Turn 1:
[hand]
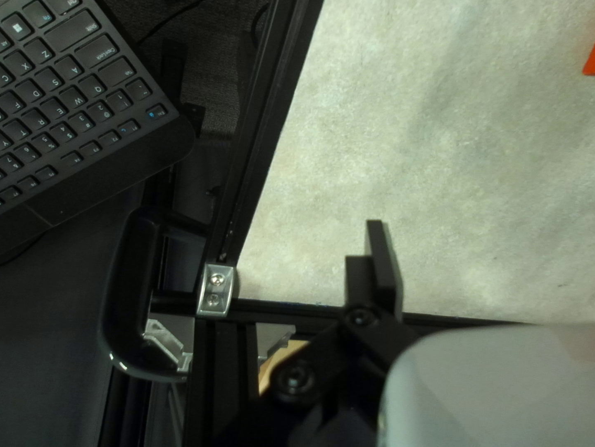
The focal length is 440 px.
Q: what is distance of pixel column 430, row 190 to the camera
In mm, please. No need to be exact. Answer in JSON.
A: {"value_mm": 270}
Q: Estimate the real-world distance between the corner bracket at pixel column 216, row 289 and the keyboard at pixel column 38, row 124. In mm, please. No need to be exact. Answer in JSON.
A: {"value_mm": 220}
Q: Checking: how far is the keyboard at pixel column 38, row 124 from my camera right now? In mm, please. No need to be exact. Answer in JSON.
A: {"value_mm": 376}
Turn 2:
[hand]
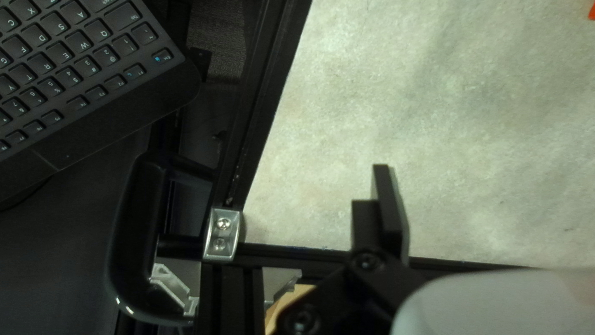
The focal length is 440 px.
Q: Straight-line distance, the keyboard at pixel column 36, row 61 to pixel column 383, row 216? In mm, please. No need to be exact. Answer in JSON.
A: {"value_mm": 362}
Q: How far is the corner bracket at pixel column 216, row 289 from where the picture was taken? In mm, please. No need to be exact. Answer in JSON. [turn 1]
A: {"value_mm": 287}
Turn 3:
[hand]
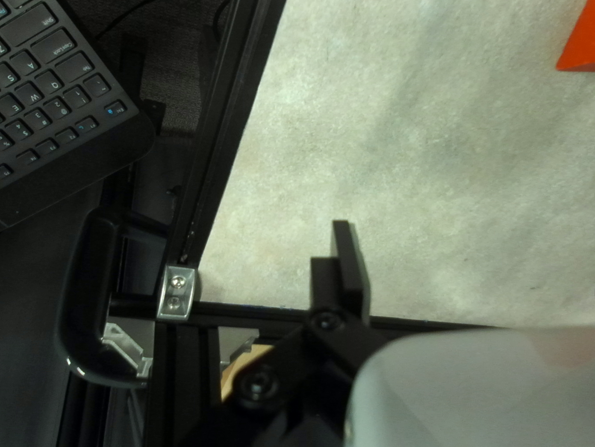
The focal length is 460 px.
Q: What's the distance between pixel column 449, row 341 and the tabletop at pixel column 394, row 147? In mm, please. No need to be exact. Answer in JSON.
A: {"value_mm": 188}
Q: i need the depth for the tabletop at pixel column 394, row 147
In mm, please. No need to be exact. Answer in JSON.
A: {"value_mm": 255}
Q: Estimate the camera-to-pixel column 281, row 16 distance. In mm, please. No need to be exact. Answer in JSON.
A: {"value_mm": 197}
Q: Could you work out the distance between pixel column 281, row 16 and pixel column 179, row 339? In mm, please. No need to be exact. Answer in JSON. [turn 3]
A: {"value_mm": 189}
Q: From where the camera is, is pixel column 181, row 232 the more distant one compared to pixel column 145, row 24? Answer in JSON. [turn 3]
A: {"value": false}
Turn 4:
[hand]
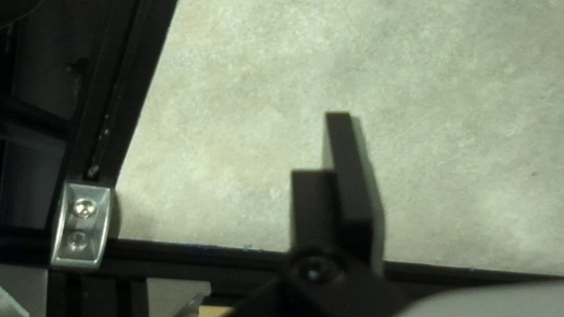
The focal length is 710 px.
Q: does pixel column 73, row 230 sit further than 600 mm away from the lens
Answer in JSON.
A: {"value": false}
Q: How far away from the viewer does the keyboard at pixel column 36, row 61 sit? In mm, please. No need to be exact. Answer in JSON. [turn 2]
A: {"value_mm": 375}
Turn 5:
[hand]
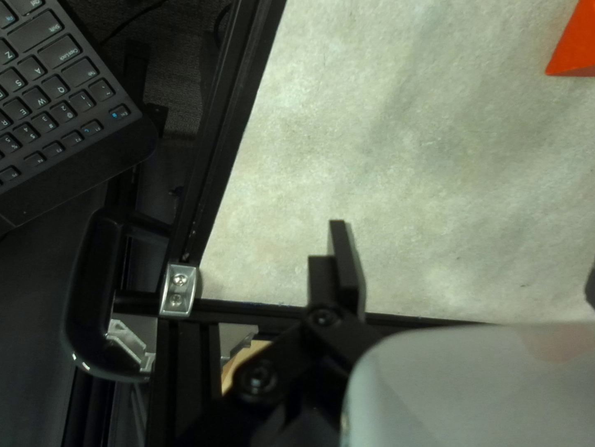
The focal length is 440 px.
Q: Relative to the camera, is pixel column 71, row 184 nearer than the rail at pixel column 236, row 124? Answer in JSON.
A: {"value": false}
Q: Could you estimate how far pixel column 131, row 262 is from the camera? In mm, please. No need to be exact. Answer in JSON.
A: {"value_mm": 406}
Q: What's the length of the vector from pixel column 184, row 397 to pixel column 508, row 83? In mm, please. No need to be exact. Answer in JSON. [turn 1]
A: {"value_mm": 259}
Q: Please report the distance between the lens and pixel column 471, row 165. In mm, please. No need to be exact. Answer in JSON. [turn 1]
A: {"value_mm": 262}
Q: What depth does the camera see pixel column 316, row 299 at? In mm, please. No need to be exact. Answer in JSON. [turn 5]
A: {"value_mm": 115}
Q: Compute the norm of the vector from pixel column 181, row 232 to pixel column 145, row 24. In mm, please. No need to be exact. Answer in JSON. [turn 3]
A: {"value_mm": 859}
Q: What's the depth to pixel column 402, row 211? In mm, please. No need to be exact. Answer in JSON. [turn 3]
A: {"value_mm": 289}
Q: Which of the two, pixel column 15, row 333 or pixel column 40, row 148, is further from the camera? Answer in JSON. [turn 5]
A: {"value": "pixel column 15, row 333"}
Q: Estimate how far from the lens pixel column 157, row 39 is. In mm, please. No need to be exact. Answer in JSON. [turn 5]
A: {"value_mm": 979}
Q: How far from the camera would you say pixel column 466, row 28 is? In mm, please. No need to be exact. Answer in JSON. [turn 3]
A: {"value_mm": 218}
